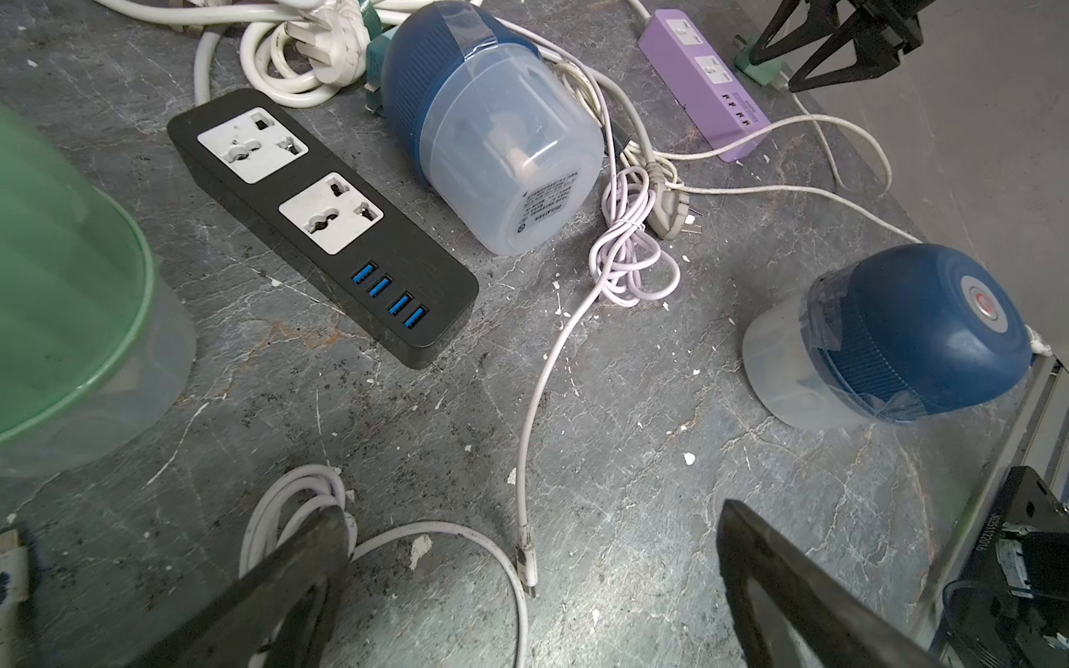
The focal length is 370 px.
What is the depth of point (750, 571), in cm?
8.2
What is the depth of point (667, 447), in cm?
22.6
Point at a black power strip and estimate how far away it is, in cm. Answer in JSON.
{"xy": [258, 161], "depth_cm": 17.8}
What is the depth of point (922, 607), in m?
0.242
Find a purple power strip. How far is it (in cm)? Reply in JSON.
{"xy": [707, 89], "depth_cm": 35.6}
